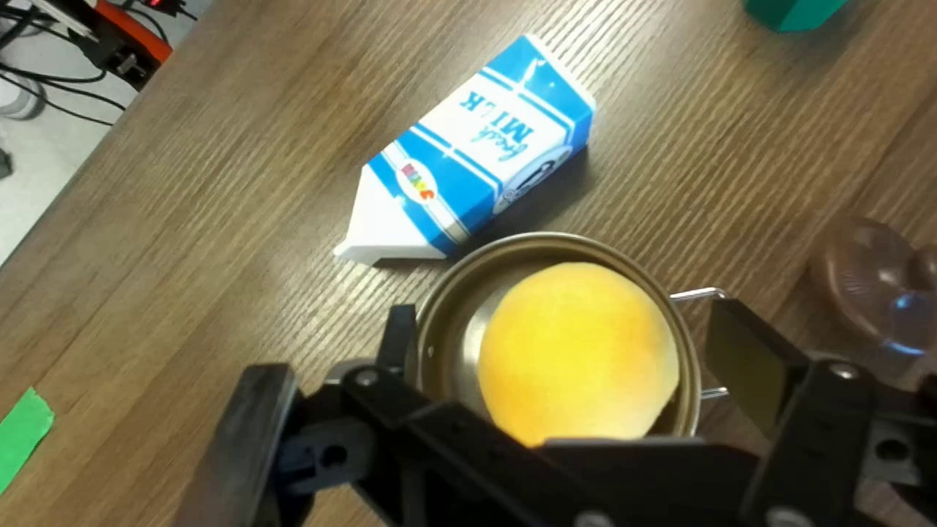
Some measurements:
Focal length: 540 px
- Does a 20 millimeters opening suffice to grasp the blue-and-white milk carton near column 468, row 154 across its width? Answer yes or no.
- no
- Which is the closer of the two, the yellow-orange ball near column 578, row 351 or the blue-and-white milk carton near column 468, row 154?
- The yellow-orange ball, by the look of it.
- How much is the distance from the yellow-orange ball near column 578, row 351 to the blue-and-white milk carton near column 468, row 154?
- Somewhere around 7.8 centimeters.
